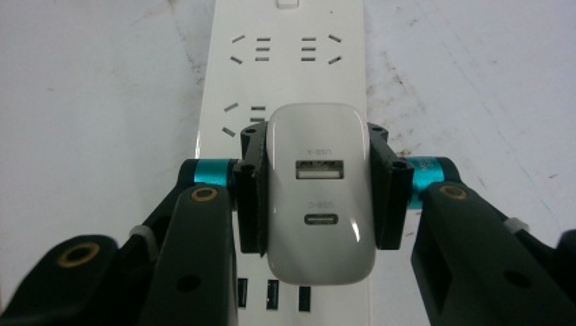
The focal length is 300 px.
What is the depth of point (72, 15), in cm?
21.4
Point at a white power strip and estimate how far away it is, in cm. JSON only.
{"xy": [287, 55], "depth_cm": 16.1}
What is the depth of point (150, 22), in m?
0.208
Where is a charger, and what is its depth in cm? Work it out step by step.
Position in the image: (321, 220)
Edges: (319, 103), (321, 284)
Span in the image = √((321 - 319)² + (284 - 103)²) = 181 px
True span ≈ 6.0 cm
Depth = focal length · true span / span in the image = 300 · 6.0 / 181 = 9.9 cm
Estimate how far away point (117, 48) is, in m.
0.204
